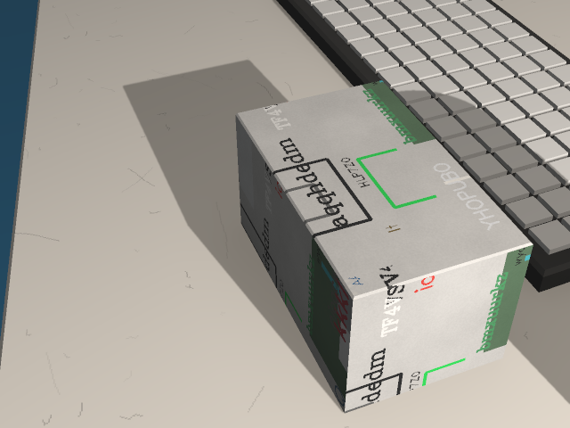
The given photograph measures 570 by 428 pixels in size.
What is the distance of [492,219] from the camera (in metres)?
0.312

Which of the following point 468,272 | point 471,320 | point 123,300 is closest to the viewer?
point 468,272

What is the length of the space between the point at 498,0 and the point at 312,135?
1.003 ft

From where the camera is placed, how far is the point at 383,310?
0.293 m

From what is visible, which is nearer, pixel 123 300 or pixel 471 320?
pixel 471 320

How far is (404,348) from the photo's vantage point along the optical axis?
31.3 centimetres

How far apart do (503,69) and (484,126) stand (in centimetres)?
6.3

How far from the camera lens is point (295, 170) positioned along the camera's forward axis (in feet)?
1.101

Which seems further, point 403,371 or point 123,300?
point 123,300

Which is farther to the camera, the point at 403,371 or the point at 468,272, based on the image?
the point at 403,371

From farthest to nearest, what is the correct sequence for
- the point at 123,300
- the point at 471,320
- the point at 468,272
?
the point at 123,300 → the point at 471,320 → the point at 468,272

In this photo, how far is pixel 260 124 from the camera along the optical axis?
36.1 cm

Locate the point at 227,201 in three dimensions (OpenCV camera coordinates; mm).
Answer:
(-30, -6, 426)

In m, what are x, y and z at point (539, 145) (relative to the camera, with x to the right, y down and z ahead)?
(0.135, -0.036, 0.433)

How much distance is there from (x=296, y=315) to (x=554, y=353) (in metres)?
0.112

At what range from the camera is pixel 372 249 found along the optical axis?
30.0 centimetres

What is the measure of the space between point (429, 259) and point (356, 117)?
93 mm

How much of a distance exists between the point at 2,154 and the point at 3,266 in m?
0.383

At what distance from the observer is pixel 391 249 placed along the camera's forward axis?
0.985 ft

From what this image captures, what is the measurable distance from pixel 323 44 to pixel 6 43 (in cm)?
199.1

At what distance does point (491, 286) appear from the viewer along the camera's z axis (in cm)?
30.9

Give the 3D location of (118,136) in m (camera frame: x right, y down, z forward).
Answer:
(-0.096, -0.044, 0.469)

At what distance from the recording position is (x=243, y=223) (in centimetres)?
40.6
